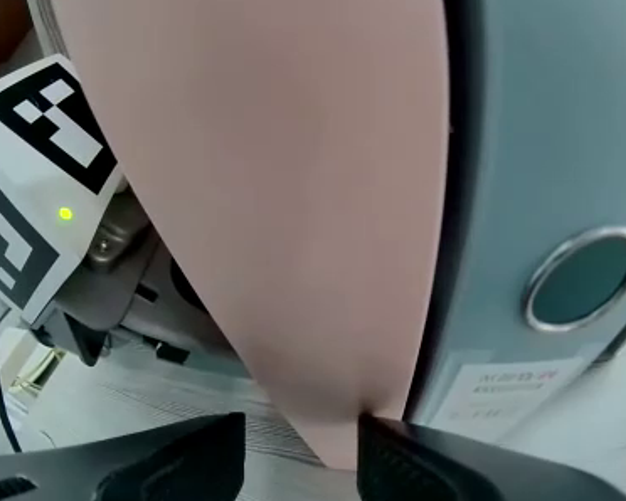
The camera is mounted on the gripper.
* **larger camera distance the spot at pixel (450, 407) or the spot at pixel (98, 432):** The spot at pixel (98, 432)
* **the spot at pixel (507, 395) z distance from camera:** 7 cm
* **depth at the spot at pixel (475, 389):** 7 cm
* **the spot at pixel (148, 411) distance from viewpoint:** 26 cm
* **3D distance between the spot at pixel (507, 395) and the spot at pixel (450, 407):** 2 cm
* **the spot at pixel (113, 380) depth from viewpoint:** 31 cm
* **sensor-to-spot at pixel (519, 385) distance:** 7 cm
